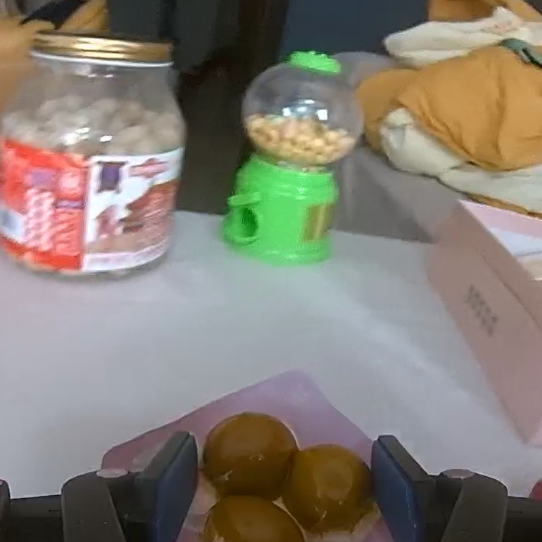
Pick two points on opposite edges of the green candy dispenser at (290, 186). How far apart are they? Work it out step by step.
Physical span ~ 15.2 cm
Endpoints: (278, 263), (313, 53)
Span in pixels = sqrt((313 - 278)**2 + (263 - 53)**2) = 213 px
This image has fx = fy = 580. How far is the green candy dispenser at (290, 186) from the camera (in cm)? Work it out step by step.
Distance = focal length * physical span / span in pixels = 580 * 15.2 / 213 = 41.4 cm
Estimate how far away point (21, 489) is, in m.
0.19
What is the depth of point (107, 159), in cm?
29.8
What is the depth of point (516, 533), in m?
0.09
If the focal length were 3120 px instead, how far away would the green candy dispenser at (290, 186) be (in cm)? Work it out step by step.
Distance = focal length * physical span / span in pixels = 3120 * 15.2 / 213 = 222.6 cm
